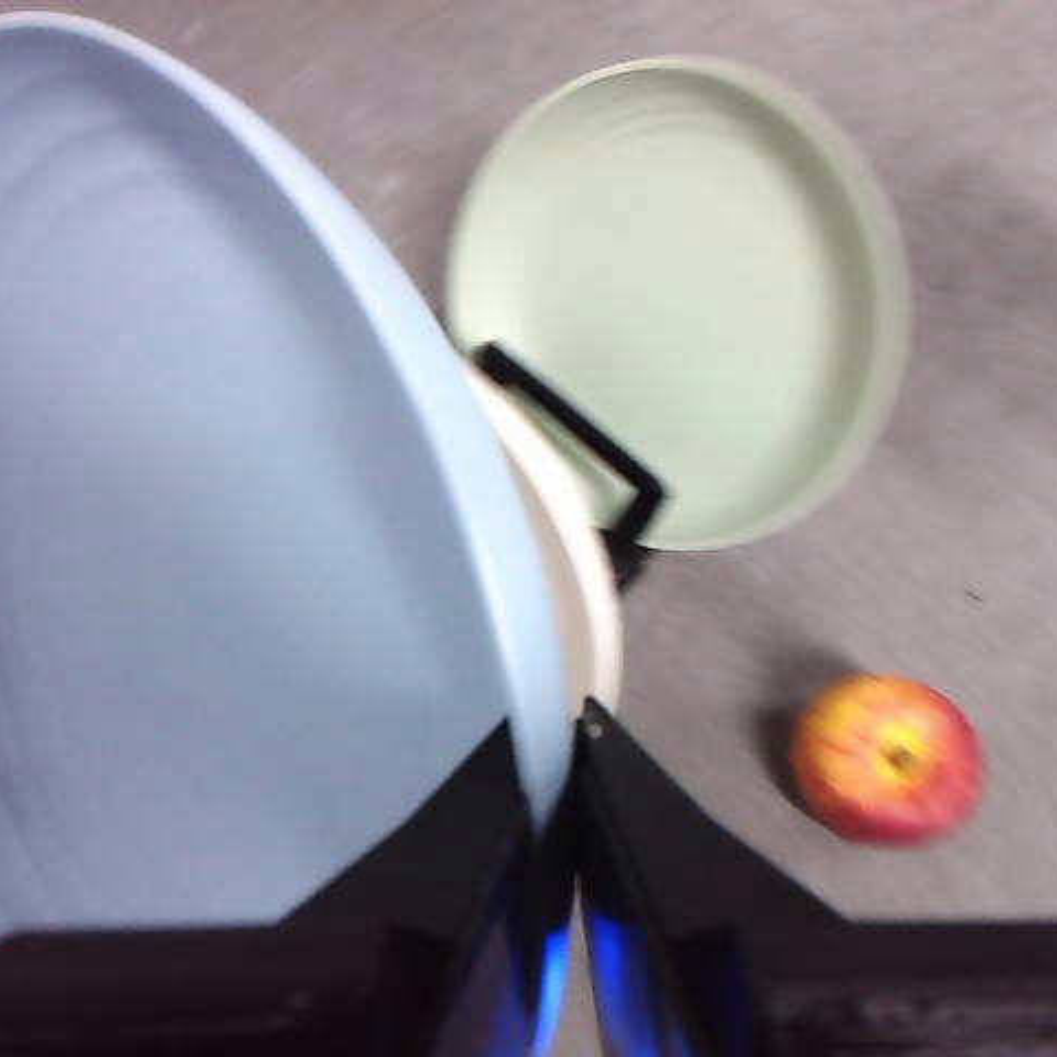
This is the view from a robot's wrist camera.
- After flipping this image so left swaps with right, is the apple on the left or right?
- left
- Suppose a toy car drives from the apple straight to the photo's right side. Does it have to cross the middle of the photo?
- no
